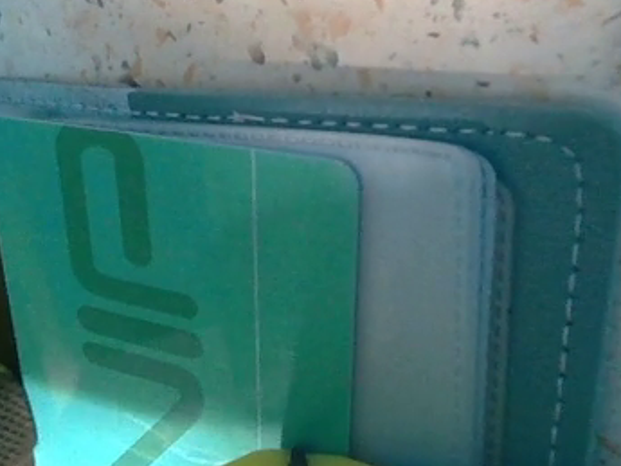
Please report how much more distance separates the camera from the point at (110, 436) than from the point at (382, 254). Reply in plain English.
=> Roughly 2.9 cm farther from the camera.
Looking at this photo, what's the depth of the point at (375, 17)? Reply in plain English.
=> It's roughly 7.6 cm from the lens.
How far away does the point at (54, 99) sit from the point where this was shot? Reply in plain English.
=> Depth: 10.2 cm.
